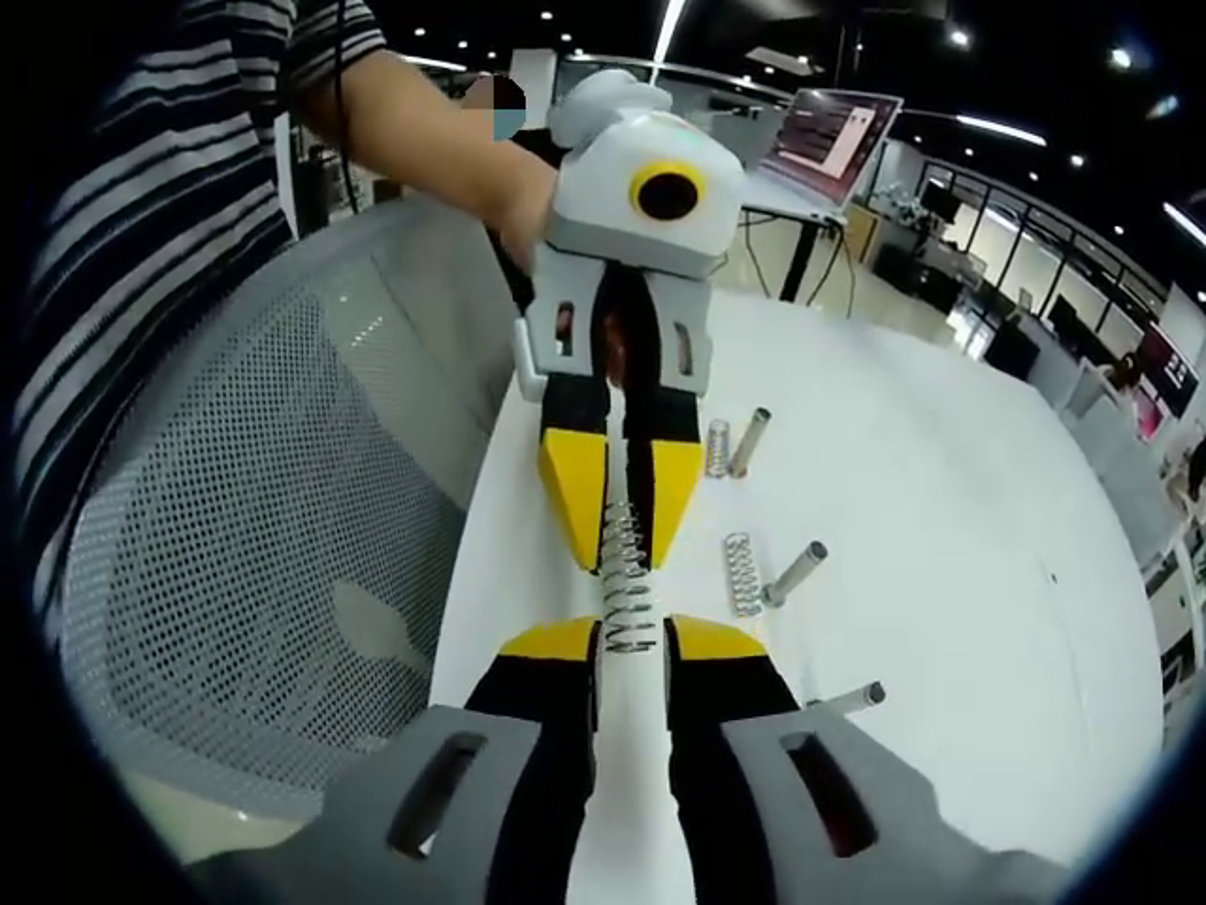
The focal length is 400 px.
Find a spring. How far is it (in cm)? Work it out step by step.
Location: (626, 579)
Edges: (602, 579), (647, 576)
Size in the image = √((647 - 602)² + (579 - 576)²) = 45 px
Real size ≈ 1.5 cm
Depth = focal length · real size / size in the image = 400 · 1.5 / 45 = 13.3 cm
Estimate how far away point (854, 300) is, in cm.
284.8
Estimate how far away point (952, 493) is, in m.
0.30
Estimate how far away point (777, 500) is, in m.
0.27
